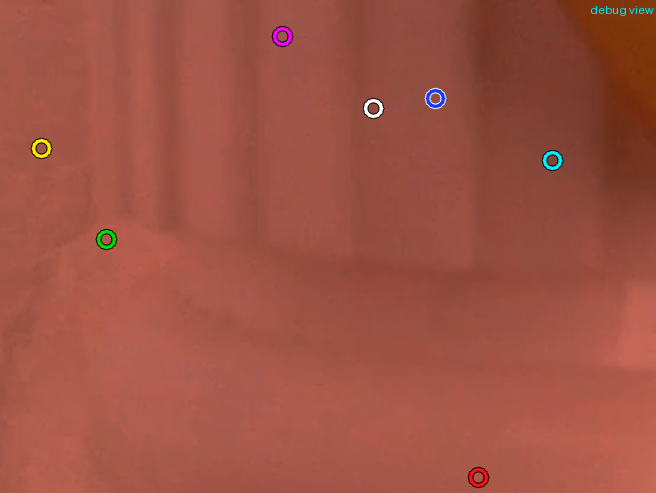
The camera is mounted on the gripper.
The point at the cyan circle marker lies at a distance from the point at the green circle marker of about twenty-seven centimetres.
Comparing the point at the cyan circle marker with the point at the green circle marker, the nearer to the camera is the point at the cyan circle marker.
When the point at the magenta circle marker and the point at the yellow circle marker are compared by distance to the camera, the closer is the point at the magenta circle marker.
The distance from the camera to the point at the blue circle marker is five centimetres.
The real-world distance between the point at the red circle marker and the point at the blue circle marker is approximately two centimetres.
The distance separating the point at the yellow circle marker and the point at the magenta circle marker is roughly twenty-eight centimetres.
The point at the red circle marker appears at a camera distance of five centimetres.
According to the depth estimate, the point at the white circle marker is five centimetres from the camera.
